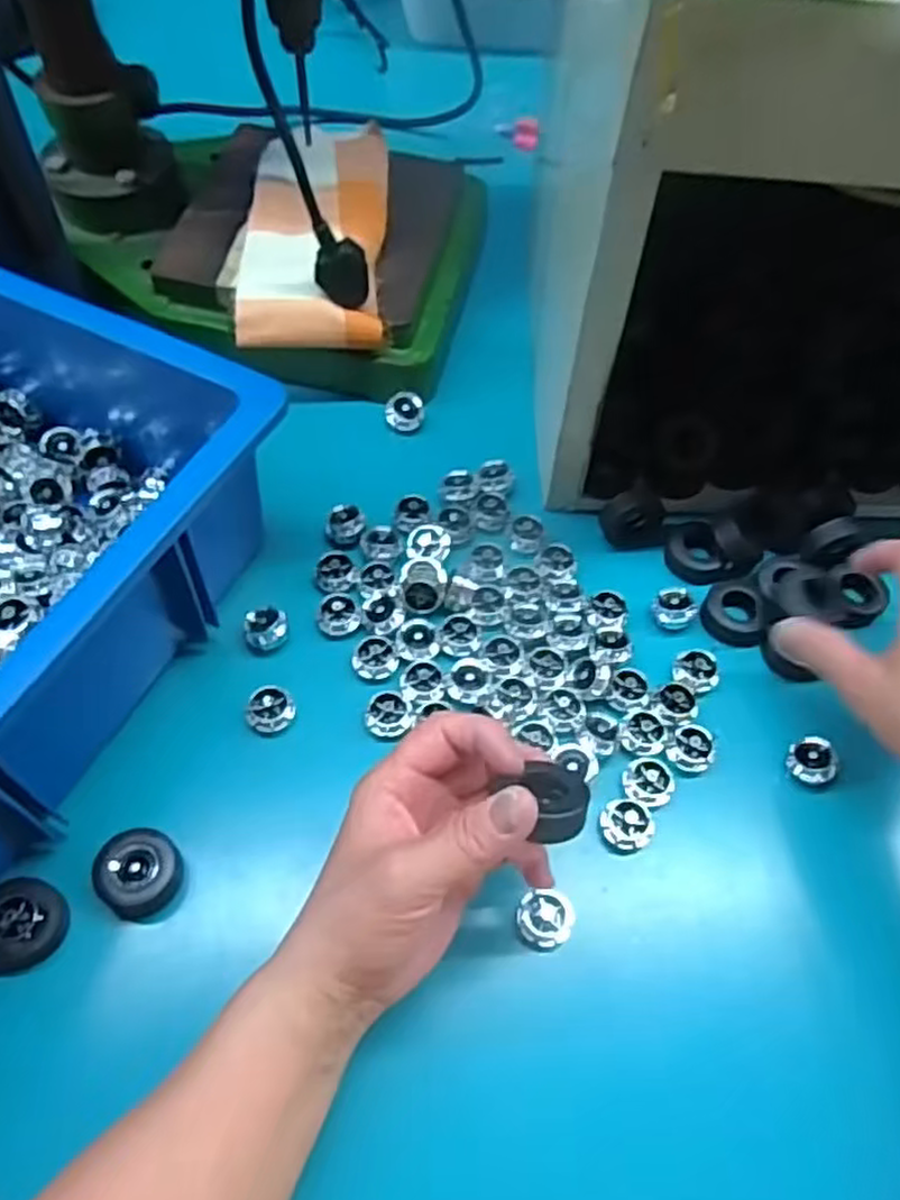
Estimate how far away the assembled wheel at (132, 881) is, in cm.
37.6
